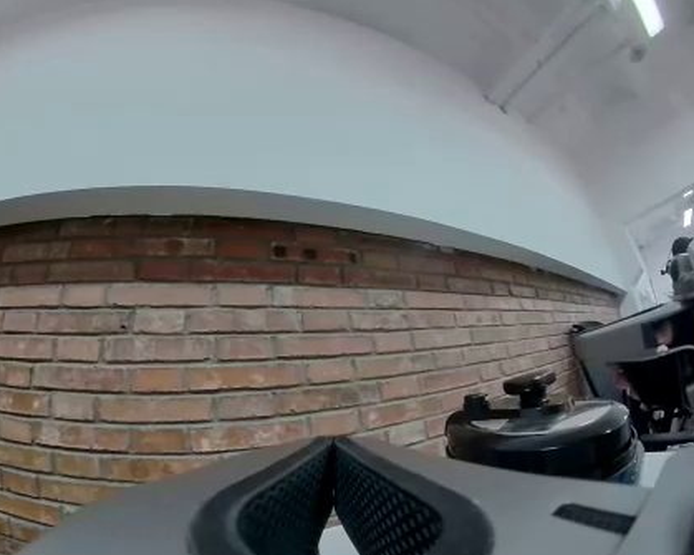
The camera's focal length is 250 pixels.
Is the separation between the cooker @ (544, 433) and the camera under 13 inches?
Yes
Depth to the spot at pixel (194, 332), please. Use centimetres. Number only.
44.7
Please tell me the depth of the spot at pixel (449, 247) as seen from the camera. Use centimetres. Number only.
85.3
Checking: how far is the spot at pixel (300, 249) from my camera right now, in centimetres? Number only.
62.1
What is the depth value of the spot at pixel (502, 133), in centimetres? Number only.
134.1
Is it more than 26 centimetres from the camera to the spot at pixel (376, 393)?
Yes
